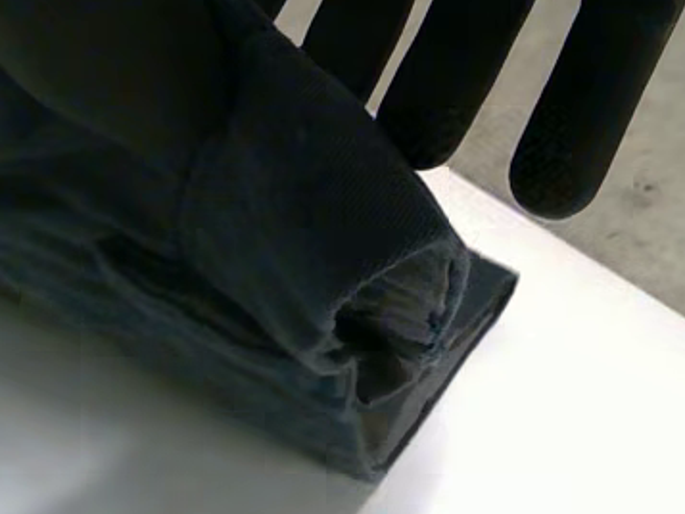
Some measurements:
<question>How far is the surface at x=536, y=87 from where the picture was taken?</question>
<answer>675 millimeters</answer>
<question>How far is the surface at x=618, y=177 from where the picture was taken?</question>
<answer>663 millimeters</answer>
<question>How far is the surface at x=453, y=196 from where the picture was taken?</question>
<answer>630 millimeters</answer>
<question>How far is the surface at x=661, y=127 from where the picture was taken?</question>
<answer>639 millimeters</answer>
